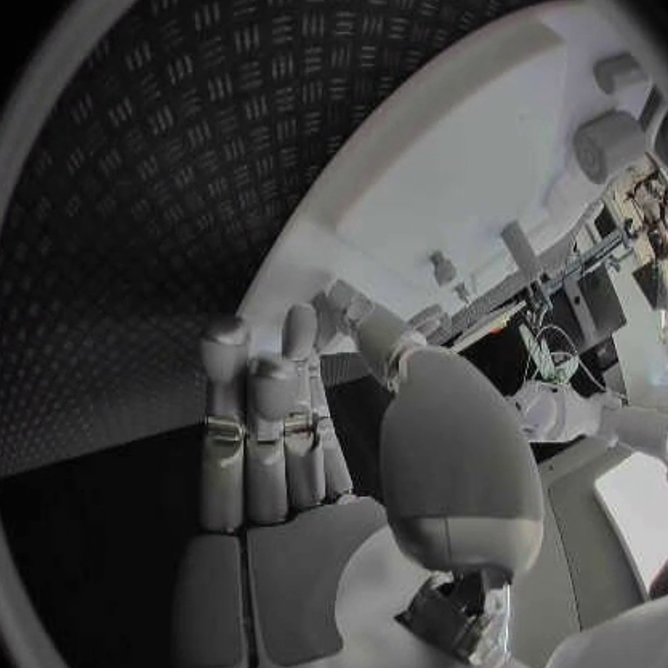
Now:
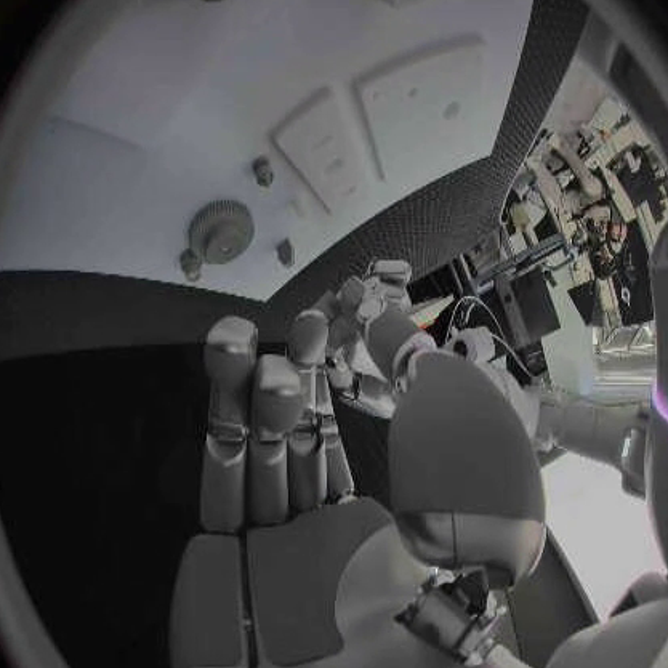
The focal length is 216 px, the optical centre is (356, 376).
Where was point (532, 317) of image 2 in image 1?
[601, 316]
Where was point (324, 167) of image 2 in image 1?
[488, 279]
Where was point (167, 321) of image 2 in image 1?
[349, 369]
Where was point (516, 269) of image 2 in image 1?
[583, 269]
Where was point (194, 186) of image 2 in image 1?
[425, 300]
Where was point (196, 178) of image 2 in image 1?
[429, 297]
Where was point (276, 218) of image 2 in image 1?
[448, 303]
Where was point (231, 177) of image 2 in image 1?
[444, 292]
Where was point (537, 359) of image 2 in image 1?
[608, 350]
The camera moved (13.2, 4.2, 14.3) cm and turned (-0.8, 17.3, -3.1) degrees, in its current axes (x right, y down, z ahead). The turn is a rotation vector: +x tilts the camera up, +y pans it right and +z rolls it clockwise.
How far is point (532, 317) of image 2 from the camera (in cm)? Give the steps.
In image 1: (601, 316)
Lens distortion: too large to triangulate
Depth by eye ≈ 90.2 cm
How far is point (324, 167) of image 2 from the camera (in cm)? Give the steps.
In image 1: (488, 279)
Lens distortion: too large to triangulate
Depth by eye ≈ 15.3 cm
